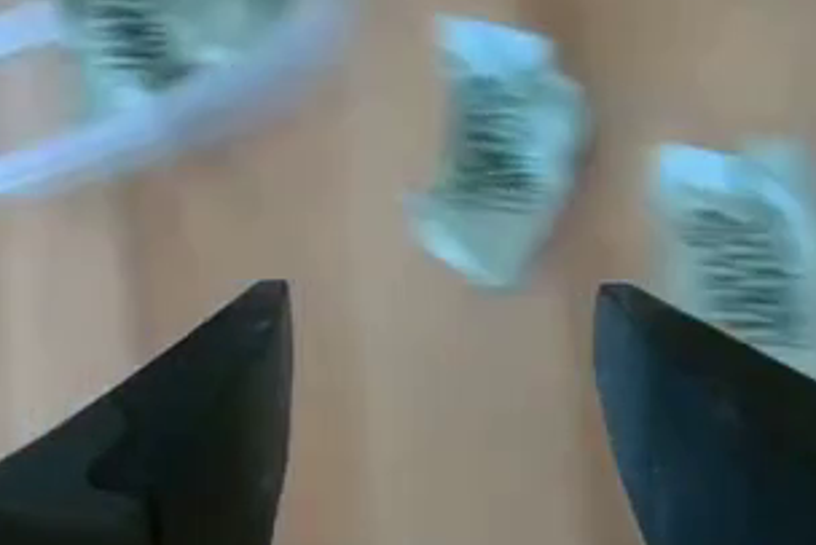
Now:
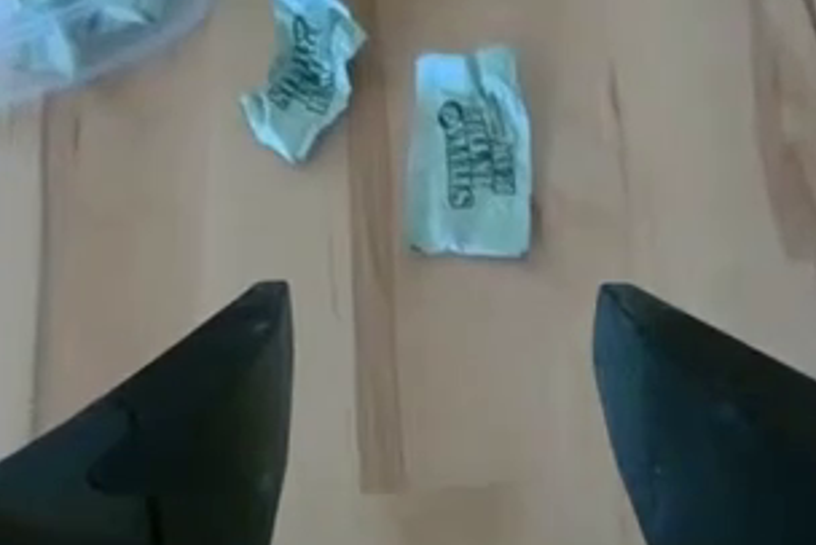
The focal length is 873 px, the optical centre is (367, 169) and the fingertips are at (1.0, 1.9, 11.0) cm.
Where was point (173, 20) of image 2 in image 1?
[295, 73]
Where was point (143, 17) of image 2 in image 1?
[258, 89]
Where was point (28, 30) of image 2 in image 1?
[111, 137]
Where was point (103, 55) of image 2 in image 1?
[199, 129]
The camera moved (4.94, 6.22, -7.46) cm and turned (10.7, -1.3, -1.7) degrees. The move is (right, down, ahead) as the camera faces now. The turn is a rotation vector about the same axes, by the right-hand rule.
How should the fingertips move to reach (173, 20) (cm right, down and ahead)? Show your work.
Match in image 1: (295, 73)
Lens distortion: small
Corrected for the turn = (295, 73) rotated by (-10.7, 1.3, 1.7) degrees = (316, 235)
Disparity in y = 235 - 20 = 215 px
Pixels from centre = 235 - 169 = 66 px
Depth = (focal length · move down - pixels from centre · move ahead) / disparity = (873 · 6.22 - 66 · (-7.46)) / 215 = (5430.06 - (-492.36)) / 215 = 5922.42 / 215 = 27.5 cm
Right of the camera = (x - centre x) · depth / focal length = (173 - 367) · 27.5 / 873 = -6.1 cm
Down from the camera = (y - centre y) · depth / focal length = (20 - 169) · 27.5 / 873 = -4.7 cm
Offset = (right, down, depth) - fingertips = (-6.1, -4.7, 27.5) - (1.0, 1.9, 11.0) = (-7.1, -6.6, 16.5) cm
Between the fingers? no
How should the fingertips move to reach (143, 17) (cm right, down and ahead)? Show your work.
Match in image 1: (258, 89)
Lens distortion: small
Corrected for the turn = (258, 89) rotated by (-10.7, 1.3, 1.7) degrees = (278, 250)
Disparity in y = 250 - 17 = 233 px
Pixels from centre = 250 - 169 = 81 px
Depth = (focal length · move down - pixels from centre · move ahead) / disparity = (873 · 6.22 - 81 · (-7.46)) / 233 = (5430.06 - (-604.26)) / 233 = 6034.32 / 233 = 25.9 cm
Right of the camera = (x - centre x) · depth / focal length = (143 - 367) · 25.9 / 873 = -6.6 cm
Down from the camera = (y - centre y) · depth / focal length = (17 - 169) · 25.9 / 873 = -4.5 cm
Offset = (right, down, depth) - fingertips = (-6.6, -4.5, 25.9) - (1.0, 1.9, 11.0) = (-7.6, -6.4, 14.9) cm
Between the fingers? no
